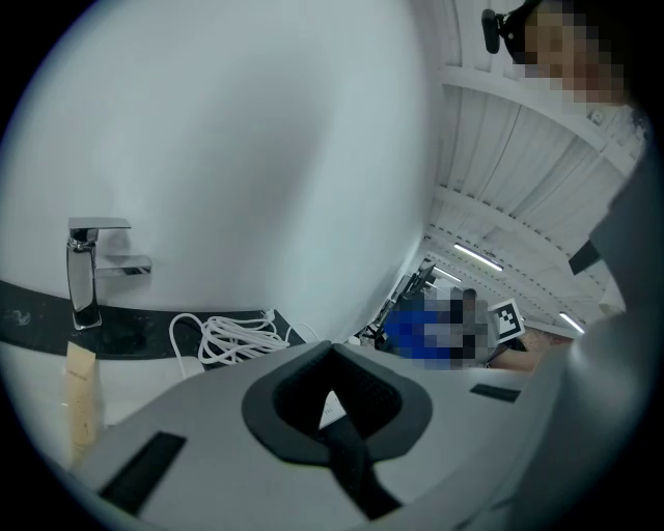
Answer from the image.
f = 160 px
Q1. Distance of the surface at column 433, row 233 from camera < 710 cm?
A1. Yes.

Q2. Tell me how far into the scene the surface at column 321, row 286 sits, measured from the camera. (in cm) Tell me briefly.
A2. Approximately 111.8 cm.

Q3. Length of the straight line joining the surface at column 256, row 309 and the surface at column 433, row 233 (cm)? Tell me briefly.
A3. ~552.0 cm

